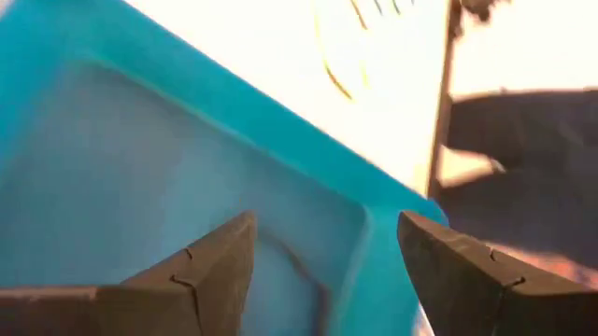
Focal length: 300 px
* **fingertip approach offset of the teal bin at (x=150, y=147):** 7.5 centimetres.
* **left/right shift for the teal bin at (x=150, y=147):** 9.9 centimetres left.
